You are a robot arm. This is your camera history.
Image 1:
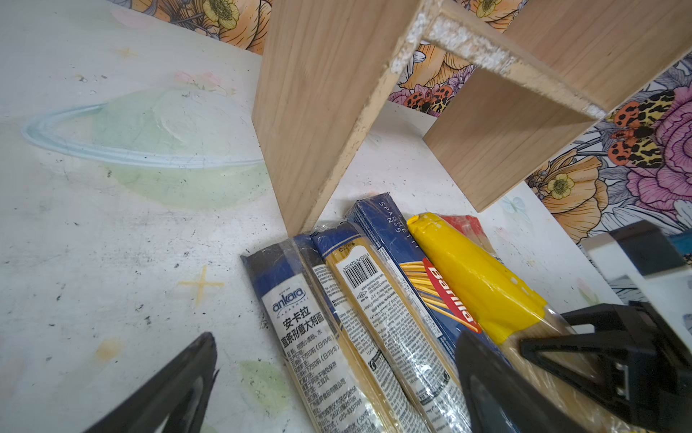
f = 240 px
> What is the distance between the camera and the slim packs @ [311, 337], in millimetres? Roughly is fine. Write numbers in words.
one hundred eighty-four millimetres
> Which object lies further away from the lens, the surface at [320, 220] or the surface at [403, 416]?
the surface at [320, 220]
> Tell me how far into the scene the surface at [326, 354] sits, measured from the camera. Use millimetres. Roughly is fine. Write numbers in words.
one hundred eighty millimetres
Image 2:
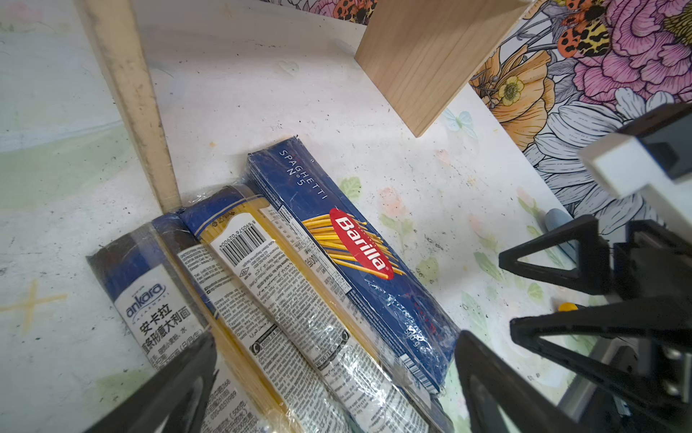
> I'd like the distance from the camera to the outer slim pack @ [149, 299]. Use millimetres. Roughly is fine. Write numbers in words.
one hundred sixty-three millimetres
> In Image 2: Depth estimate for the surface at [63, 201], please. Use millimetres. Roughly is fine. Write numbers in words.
one hundred ninety-four millimetres
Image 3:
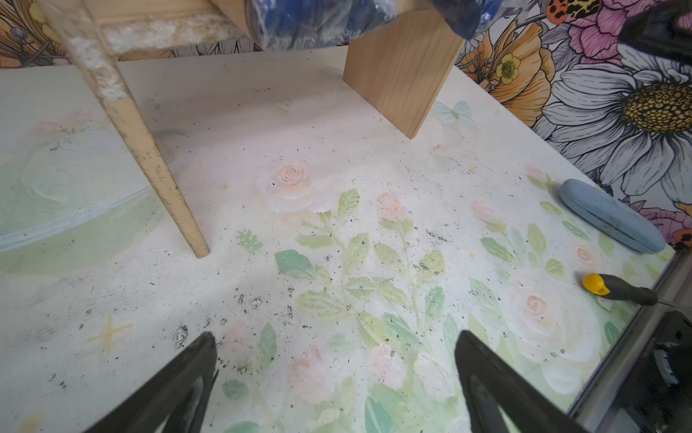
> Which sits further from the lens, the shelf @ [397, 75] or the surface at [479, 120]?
the surface at [479, 120]
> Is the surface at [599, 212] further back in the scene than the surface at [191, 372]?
yep
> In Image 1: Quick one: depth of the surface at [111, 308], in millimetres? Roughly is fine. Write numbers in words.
one hundred seventy millimetres
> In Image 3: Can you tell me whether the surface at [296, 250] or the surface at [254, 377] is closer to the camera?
the surface at [254, 377]
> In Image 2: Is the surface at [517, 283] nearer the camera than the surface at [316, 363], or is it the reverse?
the surface at [316, 363]
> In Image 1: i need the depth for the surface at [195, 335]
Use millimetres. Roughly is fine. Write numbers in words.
one hundred eighty-two millimetres
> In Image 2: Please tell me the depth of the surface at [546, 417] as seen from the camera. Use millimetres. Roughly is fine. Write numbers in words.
fifty-eight millimetres
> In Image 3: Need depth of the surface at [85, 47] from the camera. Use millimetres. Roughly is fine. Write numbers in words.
one hundred four millimetres
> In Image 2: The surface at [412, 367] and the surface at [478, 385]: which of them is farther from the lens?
the surface at [412, 367]
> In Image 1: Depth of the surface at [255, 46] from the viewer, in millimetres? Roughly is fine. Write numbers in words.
four hundred eighty-five millimetres
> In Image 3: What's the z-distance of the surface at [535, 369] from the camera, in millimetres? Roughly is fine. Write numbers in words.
two hundred seventy-four millimetres
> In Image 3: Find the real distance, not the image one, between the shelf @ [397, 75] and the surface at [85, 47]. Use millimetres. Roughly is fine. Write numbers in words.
four hundred seven millimetres
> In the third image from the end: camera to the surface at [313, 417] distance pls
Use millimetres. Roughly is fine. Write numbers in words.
one hundred sixty-nine millimetres
